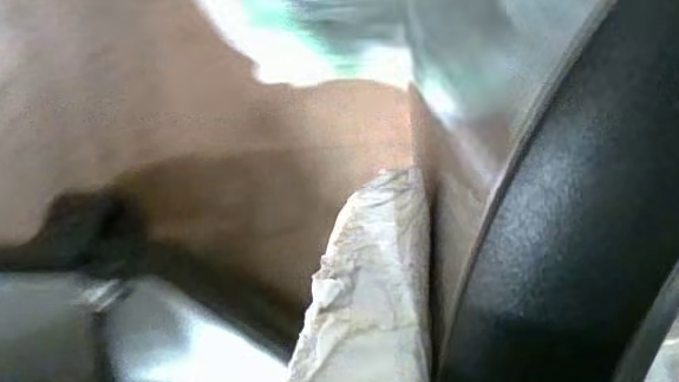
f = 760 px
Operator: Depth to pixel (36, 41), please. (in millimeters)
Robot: 801 millimeters
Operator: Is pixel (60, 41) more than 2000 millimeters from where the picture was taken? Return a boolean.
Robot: False
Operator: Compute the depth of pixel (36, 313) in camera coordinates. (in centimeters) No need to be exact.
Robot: 60 centimeters
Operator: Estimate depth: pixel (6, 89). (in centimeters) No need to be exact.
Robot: 82 centimeters
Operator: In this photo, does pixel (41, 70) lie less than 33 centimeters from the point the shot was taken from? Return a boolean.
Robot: False
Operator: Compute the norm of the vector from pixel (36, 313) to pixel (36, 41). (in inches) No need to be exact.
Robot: 13 inches
